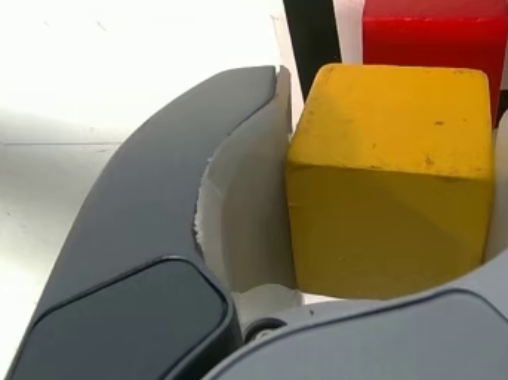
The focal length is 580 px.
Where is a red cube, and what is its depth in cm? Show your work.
Location: (431, 12)
Edge pixels: (363, 42), (507, 42)
Size in the image = 507 − 363 = 144 px
Physical size ≈ 4.0 cm
Distance from the camera = focal length × physical size ÷ size in the image = 580 × 4.0 ÷ 144 = 16.1 cm
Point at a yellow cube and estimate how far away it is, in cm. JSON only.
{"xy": [388, 163], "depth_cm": 10.4}
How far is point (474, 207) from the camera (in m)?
0.10
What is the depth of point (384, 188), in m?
0.10
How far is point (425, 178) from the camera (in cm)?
10.1
